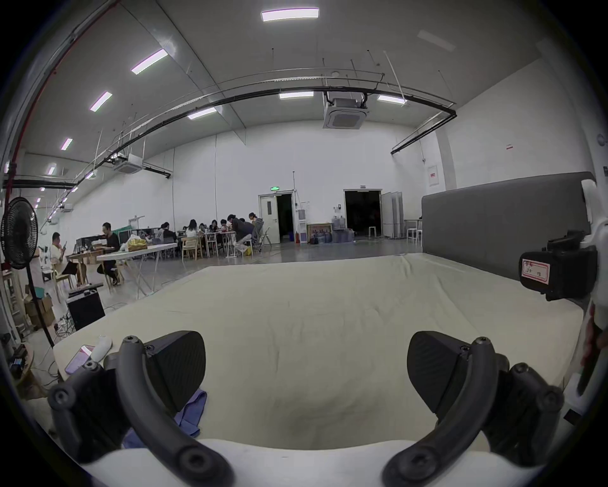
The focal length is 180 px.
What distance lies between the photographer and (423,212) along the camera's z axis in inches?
53.28

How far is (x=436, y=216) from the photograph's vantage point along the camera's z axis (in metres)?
1.168

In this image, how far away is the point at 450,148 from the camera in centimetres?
548.7

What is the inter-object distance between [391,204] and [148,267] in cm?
852.7

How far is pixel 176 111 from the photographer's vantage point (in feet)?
12.969

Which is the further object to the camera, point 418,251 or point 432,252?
point 418,251

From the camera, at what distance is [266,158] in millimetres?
6928

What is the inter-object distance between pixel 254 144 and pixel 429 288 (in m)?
8.091

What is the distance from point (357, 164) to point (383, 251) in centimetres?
429.5

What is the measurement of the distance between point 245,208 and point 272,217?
4.042ft

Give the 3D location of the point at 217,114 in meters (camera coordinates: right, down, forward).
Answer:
(-3.342, -5.012, 5.268)

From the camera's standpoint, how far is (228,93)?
4.088 m

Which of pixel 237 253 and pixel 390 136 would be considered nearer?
pixel 237 253

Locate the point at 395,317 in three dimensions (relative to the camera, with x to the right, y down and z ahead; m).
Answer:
(0.299, 0.240, 0.510)

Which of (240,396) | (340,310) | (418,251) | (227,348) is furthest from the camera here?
(418,251)

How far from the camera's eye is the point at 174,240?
486.9 cm

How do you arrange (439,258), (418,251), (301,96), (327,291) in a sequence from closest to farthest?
(327,291)
(439,258)
(418,251)
(301,96)

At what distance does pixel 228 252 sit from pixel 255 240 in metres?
0.894

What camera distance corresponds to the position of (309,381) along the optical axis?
305mm

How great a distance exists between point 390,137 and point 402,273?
844.1 cm

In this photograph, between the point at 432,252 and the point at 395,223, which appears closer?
the point at 432,252

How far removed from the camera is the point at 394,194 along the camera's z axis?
6.110 meters

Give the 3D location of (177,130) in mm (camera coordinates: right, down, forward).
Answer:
(-5439, -4863, 5468)
